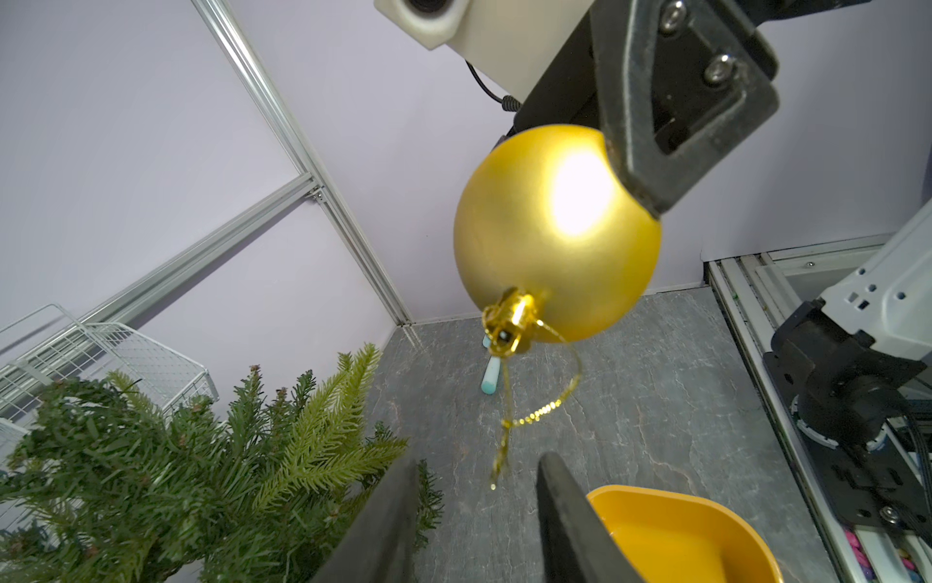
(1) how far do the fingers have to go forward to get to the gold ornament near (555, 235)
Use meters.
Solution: ~0.011 meters.
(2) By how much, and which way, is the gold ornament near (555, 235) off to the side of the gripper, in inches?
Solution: 0.8 inches right.
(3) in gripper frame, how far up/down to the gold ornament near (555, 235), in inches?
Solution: 2.5 inches up.
